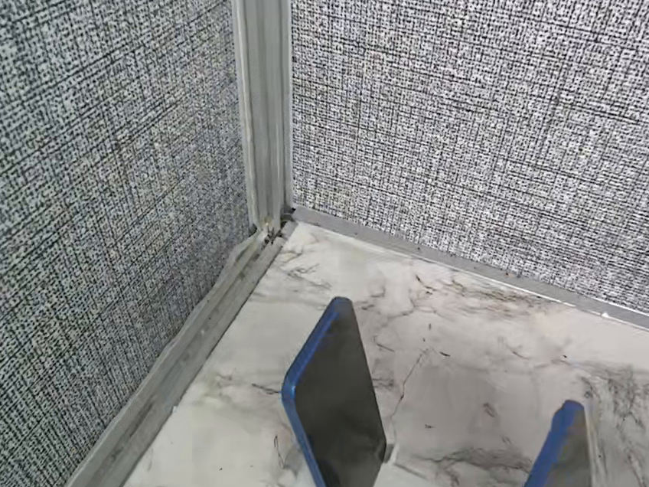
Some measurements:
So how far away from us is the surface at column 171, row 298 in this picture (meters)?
0.532 m
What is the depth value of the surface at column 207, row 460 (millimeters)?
408 mm
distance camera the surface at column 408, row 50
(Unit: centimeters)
50.0 cm
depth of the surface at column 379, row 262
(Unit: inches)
22.2 in
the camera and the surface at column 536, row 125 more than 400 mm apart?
yes
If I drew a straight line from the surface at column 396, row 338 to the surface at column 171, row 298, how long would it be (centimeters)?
23.1 cm
